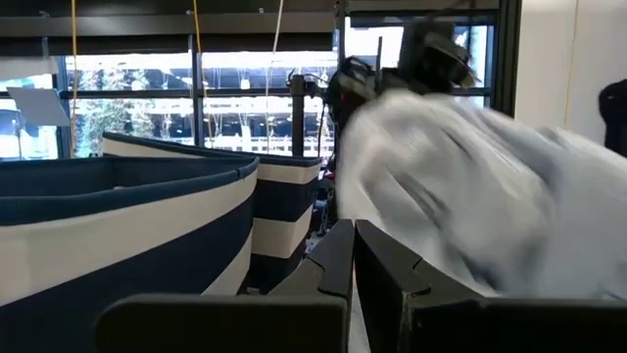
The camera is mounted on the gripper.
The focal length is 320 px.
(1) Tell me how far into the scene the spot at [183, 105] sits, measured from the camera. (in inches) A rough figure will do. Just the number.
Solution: 115
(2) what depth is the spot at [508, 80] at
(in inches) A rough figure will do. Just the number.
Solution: 27
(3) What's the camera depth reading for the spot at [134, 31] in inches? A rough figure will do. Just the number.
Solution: 97
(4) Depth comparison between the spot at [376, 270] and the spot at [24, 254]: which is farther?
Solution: spot at [24, 254]
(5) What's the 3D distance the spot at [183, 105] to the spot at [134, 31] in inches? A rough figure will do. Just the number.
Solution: 27
